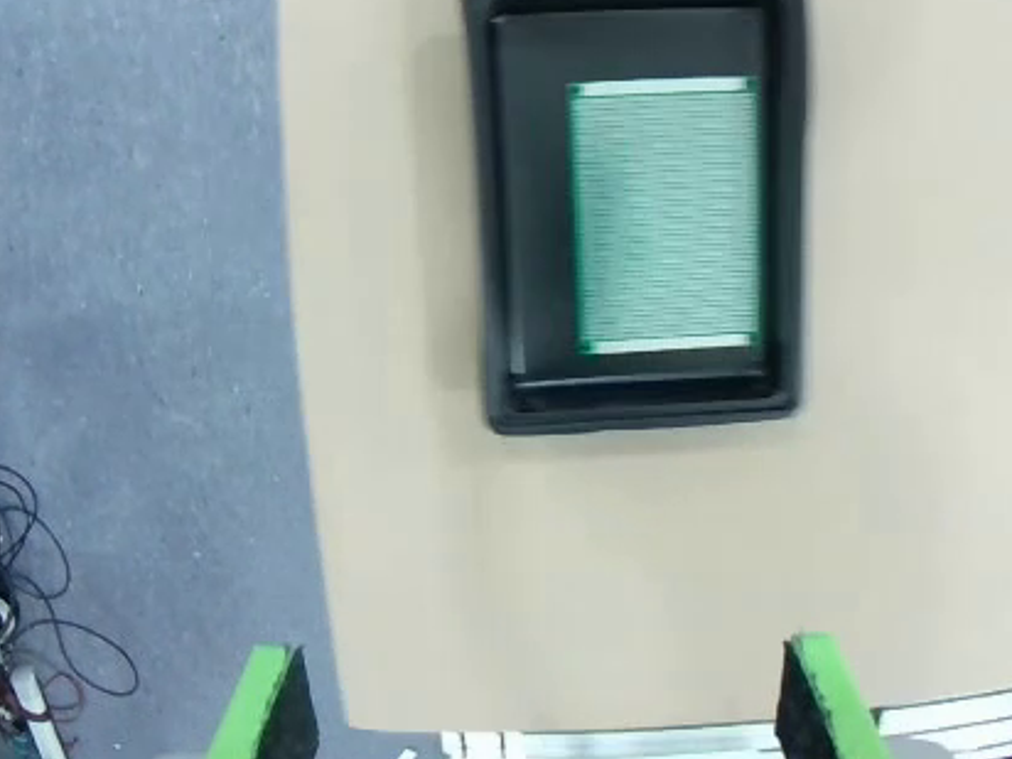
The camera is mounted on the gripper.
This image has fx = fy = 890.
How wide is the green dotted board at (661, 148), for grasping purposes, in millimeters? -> Something like 81 millimeters.
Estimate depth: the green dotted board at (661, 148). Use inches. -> Its depth is about 14.5 inches.
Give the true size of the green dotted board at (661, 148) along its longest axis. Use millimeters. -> It comes to about 121 millimeters.
